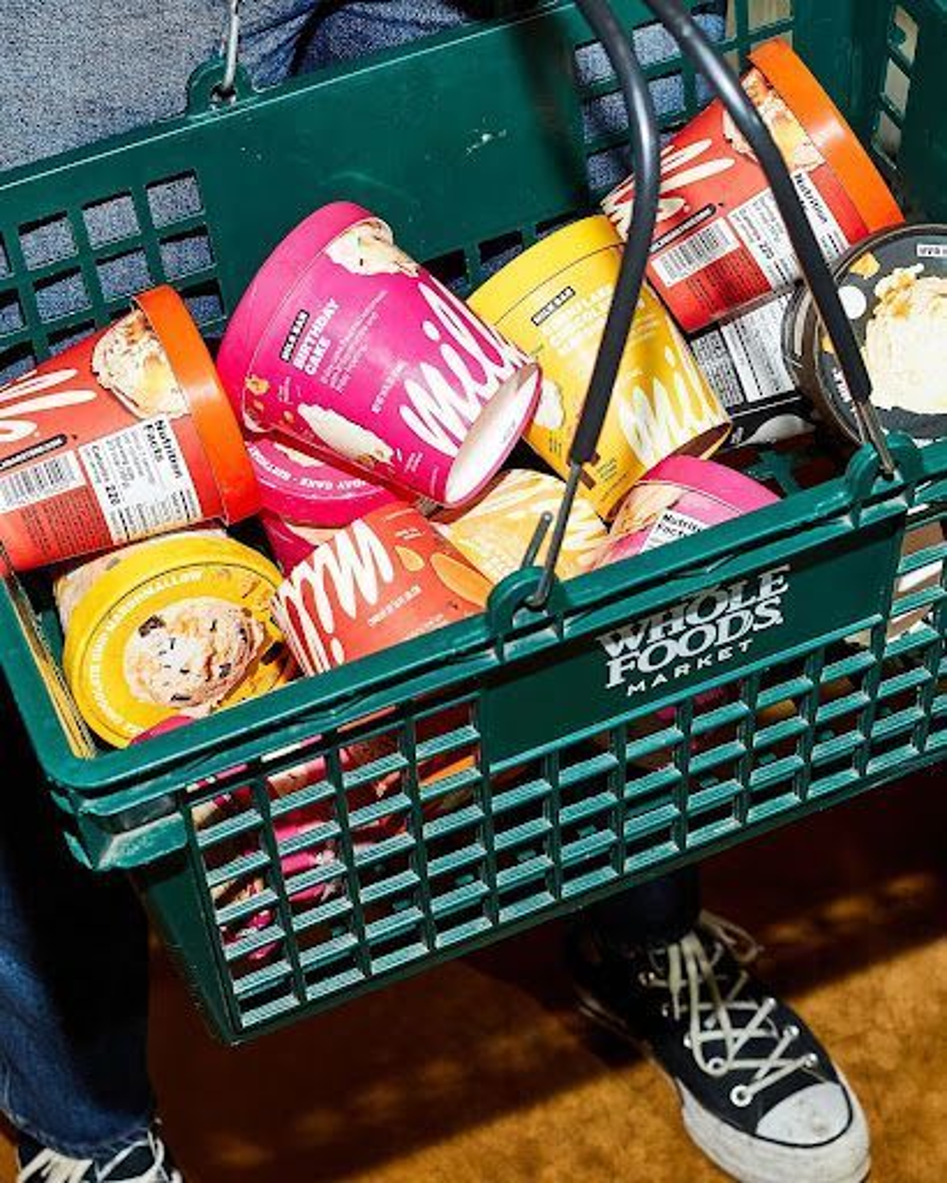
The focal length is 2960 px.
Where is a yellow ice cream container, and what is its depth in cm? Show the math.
Pixel: (569, 350)
Opposite edges: (532, 248), (661, 458)
Span in the image = sqrt((661 - 532)^2 + (458 - 248)^2) = 246 px
Physical span: about 8.9 cm
Distance from the camera = focal length * physical span / span in the image = 2960 * 8.9 / 246 = 107.1 cm
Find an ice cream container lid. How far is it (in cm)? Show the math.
Pixel: (204, 400)
Opposite edges: (158, 287), (250, 516)
Span in the image = sqrt((250 - 158)^2 + (516 - 287)^2) = 247 px
Physical span: about 8.6 cm
Distance from the camera = focal length * physical span / span in the image = 2960 * 8.6 / 247 = 103.1 cm
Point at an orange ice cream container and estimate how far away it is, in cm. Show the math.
Pixel: (740, 197)
Opposite edges: (657, 292), (839, 112)
Span in the image = sqrt((839 - 657)^2 + (292 - 112)^2) = 256 px
Physical span: about 9.4 cm
Distance from the camera = focal length * physical span / span in the image = 2960 * 9.4 / 256 = 108.7 cm
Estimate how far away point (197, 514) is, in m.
1.04
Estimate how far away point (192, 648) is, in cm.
103.3
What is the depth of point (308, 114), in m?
1.08
